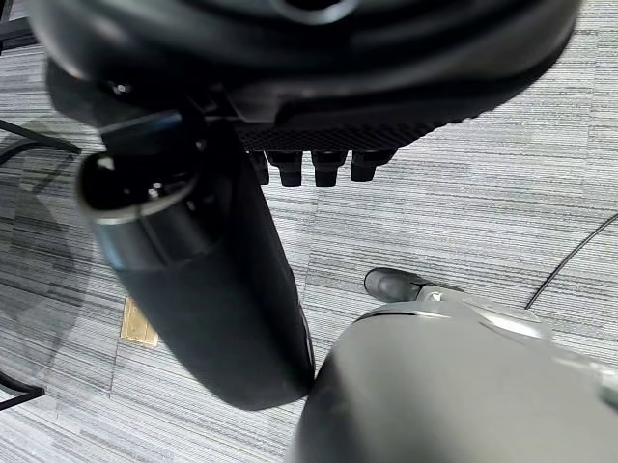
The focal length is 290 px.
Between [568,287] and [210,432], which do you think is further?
[210,432]

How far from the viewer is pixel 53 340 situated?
33.37 inches

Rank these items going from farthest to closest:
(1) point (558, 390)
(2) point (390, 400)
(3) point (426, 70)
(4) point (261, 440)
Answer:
(4) point (261, 440) > (1) point (558, 390) > (2) point (390, 400) > (3) point (426, 70)

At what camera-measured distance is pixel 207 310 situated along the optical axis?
6.5cm

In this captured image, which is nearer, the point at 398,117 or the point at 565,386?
the point at 398,117

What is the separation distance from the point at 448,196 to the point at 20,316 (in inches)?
49.09

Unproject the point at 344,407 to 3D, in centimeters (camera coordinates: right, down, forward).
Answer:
(1.0, 4.8, 8.3)

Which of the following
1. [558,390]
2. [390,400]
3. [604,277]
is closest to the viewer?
[390,400]

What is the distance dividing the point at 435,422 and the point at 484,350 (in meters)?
0.046

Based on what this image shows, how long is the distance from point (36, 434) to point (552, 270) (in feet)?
4.550

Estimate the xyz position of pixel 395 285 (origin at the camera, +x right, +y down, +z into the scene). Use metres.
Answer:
(0.173, 0.089, 0.579)

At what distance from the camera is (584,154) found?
1.774 feet

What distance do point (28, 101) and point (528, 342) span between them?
4.569 ft

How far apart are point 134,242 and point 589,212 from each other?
728 millimetres

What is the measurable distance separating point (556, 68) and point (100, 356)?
124.6cm

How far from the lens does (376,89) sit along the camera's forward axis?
0.057 meters

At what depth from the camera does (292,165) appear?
13.8cm

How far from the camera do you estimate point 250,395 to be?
0.084 meters

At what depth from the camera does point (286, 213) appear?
68.7 centimetres

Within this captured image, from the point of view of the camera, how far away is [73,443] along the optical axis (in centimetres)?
80.2

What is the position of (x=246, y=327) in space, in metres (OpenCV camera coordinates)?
(-0.015, 0.021, 0.071)

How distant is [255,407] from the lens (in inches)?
3.46
